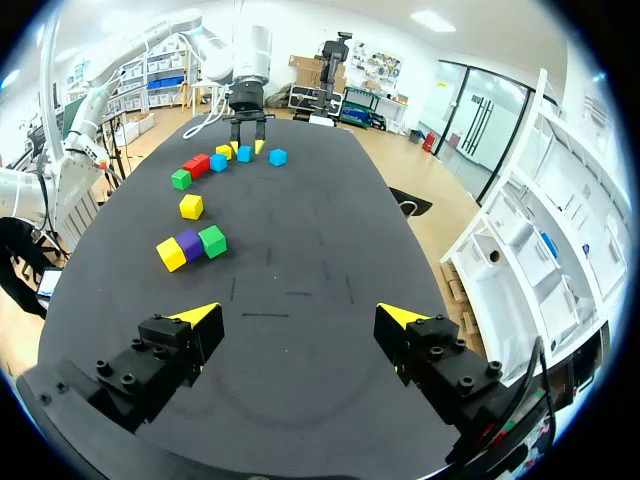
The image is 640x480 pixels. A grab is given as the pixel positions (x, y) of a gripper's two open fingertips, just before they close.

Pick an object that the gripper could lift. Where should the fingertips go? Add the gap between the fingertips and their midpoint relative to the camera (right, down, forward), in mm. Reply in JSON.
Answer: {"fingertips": [[177, 209], [209, 212]], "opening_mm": 64, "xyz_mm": [-197, -38, 330]}

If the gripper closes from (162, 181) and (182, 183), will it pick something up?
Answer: No

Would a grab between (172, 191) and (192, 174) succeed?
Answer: No

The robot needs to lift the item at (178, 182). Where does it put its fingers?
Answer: [[167, 187], [198, 179]]

